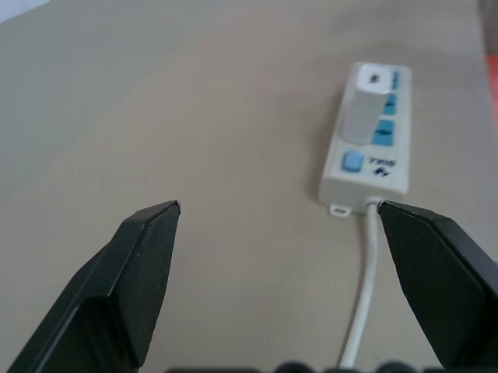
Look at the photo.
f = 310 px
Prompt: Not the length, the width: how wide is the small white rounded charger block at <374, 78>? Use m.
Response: 0.022

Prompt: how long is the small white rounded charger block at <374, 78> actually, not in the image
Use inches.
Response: 2.2

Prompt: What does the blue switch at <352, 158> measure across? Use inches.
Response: 0.5

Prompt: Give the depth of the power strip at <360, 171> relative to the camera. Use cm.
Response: 21.4

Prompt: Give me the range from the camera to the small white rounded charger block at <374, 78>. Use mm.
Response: 207

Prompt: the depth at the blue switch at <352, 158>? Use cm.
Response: 21.9

